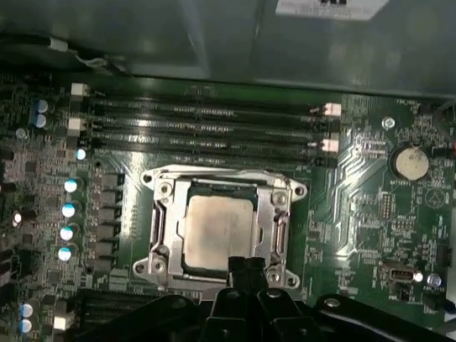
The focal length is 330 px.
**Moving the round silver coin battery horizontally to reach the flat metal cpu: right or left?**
left

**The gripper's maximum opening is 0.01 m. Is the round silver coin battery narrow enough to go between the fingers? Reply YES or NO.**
NO

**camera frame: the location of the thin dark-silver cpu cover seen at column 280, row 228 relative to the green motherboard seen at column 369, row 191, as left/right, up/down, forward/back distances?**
left by 0.057 m, then down by 0.021 m, then back by 0.006 m

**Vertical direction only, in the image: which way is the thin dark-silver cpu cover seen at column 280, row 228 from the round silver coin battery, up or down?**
down

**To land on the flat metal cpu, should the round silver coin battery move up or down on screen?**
down

